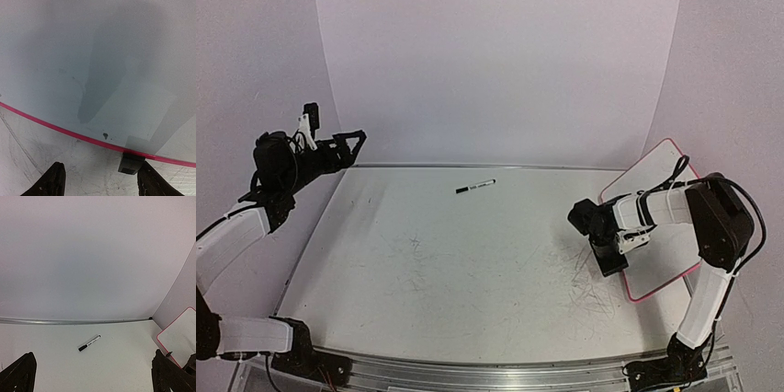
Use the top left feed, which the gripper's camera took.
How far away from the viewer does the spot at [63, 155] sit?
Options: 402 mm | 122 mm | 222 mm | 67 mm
122 mm
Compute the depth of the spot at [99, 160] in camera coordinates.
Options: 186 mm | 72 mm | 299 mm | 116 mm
116 mm
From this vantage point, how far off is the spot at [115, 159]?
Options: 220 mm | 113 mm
113 mm
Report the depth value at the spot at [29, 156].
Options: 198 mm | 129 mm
129 mm
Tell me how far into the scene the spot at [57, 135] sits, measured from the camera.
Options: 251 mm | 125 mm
125 mm
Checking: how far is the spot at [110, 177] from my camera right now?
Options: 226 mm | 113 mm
113 mm
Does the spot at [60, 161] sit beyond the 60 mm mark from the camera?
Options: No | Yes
Yes
